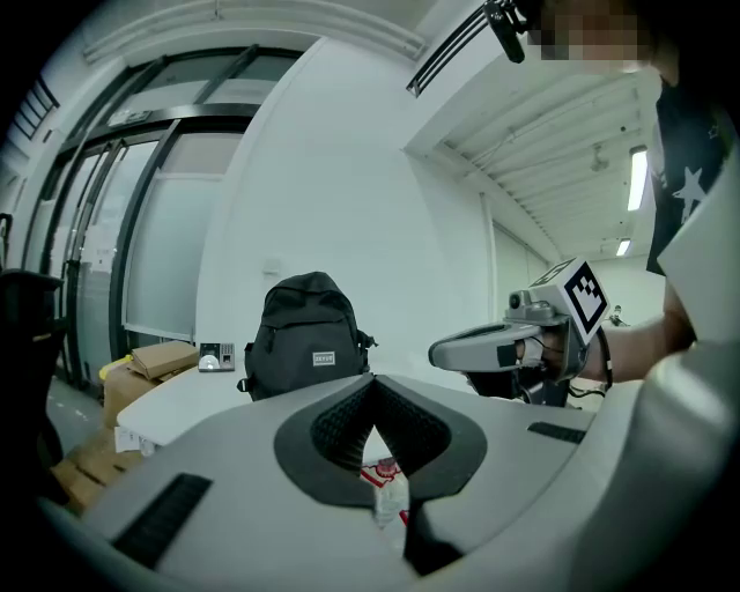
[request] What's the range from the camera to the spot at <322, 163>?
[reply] 38.3 inches
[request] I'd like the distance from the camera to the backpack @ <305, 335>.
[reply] 15.8 inches
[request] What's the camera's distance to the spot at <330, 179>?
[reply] 39.2 inches
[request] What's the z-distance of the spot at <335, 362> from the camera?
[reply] 15.2 inches
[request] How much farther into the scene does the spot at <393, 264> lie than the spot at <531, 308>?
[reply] 39.5 inches
